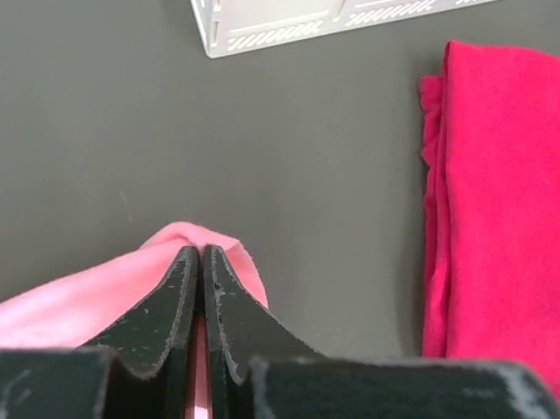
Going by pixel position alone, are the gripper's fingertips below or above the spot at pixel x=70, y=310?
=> above
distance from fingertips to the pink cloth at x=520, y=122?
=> 23.1 centimetres
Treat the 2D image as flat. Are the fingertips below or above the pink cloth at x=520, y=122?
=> below
